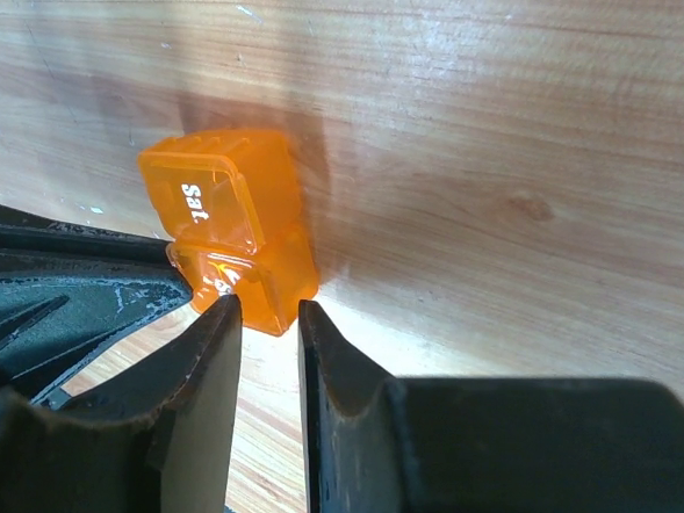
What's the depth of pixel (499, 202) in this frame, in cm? 11 centimetres
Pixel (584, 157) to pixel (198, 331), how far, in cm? 9 centimetres
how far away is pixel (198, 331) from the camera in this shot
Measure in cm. 11 centimetres
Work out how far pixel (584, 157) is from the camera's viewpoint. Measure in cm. 10 centimetres
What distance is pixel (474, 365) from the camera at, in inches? 6 inches
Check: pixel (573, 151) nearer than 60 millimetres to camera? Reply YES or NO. NO
